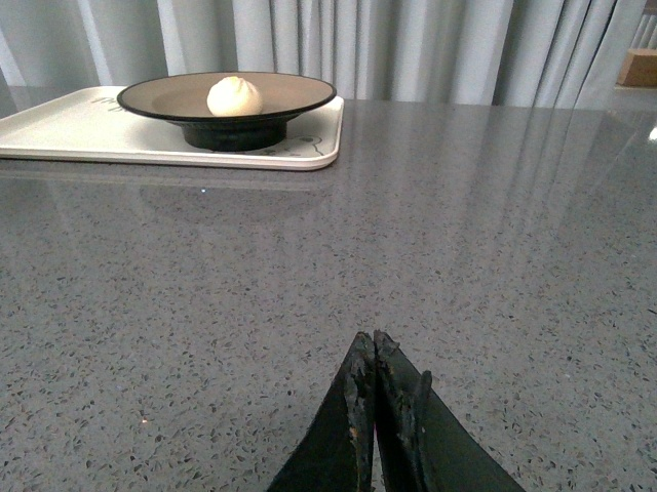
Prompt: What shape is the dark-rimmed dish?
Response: The dish is round, with a wide rim and a narrower base.

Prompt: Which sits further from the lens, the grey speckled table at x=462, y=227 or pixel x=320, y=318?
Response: grey speckled table at x=462, y=227

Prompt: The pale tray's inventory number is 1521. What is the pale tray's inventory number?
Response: The pale tray's inventory number is 1521.

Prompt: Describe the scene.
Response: A speckled grey surface fills most of the view, with the dark tips of a gripper at the bottom edge. At the back left, a white pleated bun sits in a wide brown and black dish on a pale tray. A light, pleated curtain hangs behind.

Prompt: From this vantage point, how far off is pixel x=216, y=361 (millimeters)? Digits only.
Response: 187

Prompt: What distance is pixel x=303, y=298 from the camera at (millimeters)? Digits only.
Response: 226

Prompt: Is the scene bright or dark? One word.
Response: Bright

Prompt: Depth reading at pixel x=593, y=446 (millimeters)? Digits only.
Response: 157

